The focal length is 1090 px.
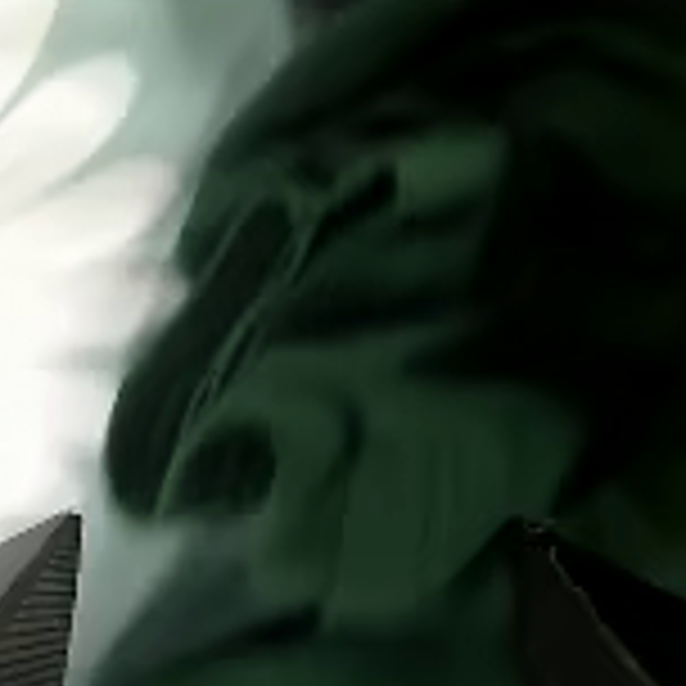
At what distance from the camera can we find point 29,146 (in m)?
0.171

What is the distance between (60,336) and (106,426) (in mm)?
21

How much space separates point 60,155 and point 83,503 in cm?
6.6

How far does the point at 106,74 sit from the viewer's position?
0.566 feet

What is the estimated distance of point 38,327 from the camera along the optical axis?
18.4cm

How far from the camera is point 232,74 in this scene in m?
0.180

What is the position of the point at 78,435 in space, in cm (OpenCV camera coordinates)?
(-4.8, 1.7, 19.6)

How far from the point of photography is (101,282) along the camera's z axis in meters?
0.186

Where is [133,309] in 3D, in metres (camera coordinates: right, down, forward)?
(-0.037, -0.006, 0.191)

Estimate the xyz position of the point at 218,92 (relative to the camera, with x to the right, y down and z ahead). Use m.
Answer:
(-0.021, -0.042, 0.181)

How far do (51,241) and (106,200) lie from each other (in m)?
0.011

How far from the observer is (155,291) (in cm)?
19.1

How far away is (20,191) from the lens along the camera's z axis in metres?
0.173

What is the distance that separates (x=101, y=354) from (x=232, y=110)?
0.159ft

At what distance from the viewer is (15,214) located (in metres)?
0.175

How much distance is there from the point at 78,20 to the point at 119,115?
16 mm

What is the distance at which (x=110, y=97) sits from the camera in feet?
0.571
